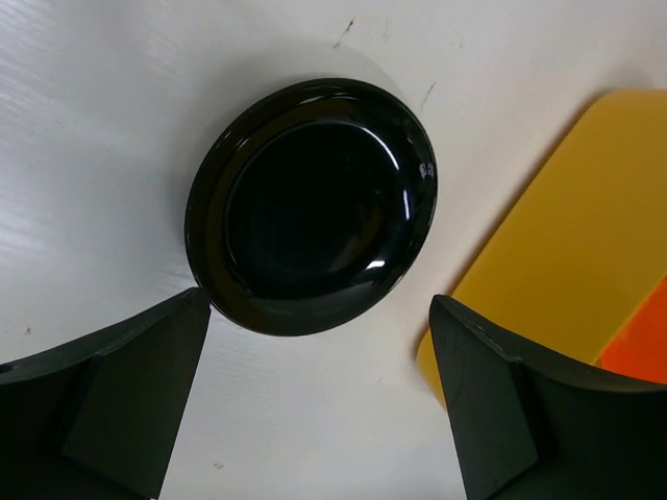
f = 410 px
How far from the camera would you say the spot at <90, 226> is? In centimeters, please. About 18.5 centimeters.
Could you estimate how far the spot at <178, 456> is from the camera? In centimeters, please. 28.0 centimeters from the camera.
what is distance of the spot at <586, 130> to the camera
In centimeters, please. It's about 28.4 centimeters away.
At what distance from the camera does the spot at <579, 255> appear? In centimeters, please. Close to 25.2 centimeters.
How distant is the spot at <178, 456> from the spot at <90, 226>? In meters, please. About 0.180 meters apart.
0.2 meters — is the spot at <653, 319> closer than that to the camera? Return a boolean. False
